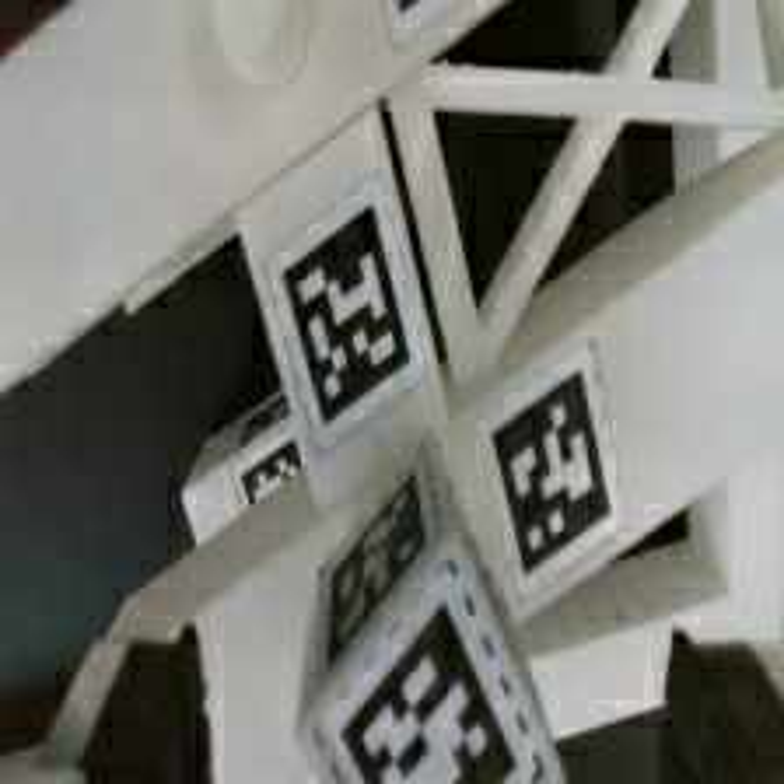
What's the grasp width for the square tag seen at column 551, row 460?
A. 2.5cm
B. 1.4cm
A. 2.5cm

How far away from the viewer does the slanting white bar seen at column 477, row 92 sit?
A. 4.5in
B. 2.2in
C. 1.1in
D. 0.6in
A. 4.5in

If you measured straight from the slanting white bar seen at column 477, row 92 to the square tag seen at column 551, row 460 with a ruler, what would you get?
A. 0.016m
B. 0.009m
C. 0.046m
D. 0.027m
C. 0.046m

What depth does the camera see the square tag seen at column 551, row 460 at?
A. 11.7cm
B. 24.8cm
A. 11.7cm

